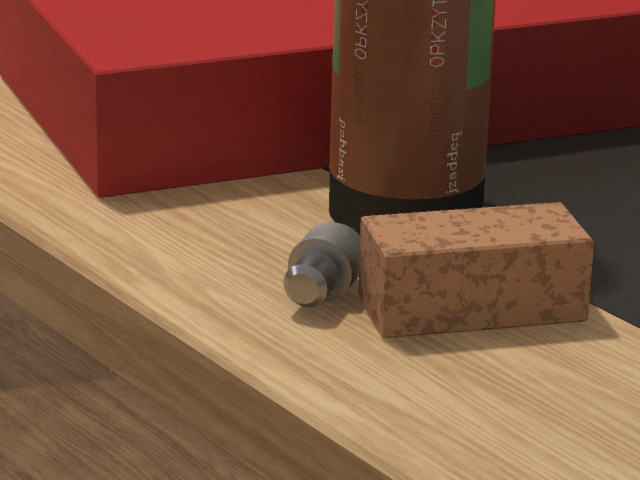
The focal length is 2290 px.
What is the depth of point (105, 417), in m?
2.415
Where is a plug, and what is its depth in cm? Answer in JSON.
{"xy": [323, 264], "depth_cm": 66.7}
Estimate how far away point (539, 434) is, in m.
0.609
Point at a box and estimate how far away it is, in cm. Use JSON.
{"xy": [474, 269], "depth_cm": 65.6}
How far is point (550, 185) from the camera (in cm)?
76.7
